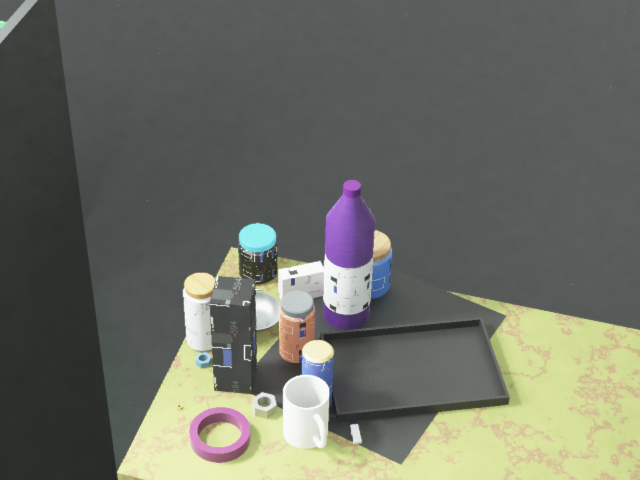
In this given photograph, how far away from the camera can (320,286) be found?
2474 millimetres

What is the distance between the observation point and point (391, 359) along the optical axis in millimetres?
2367

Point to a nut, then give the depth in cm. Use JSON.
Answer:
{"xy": [264, 410], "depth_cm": 224.5}

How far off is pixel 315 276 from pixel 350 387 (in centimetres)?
24.7

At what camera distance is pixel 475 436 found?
2.238 m

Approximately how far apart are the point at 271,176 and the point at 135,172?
0.435 meters

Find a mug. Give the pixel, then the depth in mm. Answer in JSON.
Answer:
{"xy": [306, 412], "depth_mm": 2148}

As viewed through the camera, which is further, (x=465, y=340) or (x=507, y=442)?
(x=465, y=340)

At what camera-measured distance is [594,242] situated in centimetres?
393.0

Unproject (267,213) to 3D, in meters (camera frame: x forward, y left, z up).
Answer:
(4.003, 0.162, 0.082)

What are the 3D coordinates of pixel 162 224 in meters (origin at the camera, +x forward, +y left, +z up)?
(3.955, 0.480, 0.047)

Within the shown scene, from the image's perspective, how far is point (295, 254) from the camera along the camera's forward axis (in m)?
3.863

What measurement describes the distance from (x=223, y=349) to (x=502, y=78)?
8.547ft

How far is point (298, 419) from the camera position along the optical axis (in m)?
2.163

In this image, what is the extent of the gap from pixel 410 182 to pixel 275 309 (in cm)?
175.6

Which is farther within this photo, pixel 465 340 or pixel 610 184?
pixel 610 184

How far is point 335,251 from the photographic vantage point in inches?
90.91

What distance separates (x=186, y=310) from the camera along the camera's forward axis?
2324 millimetres

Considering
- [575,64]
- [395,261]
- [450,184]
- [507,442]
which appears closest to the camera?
[507,442]
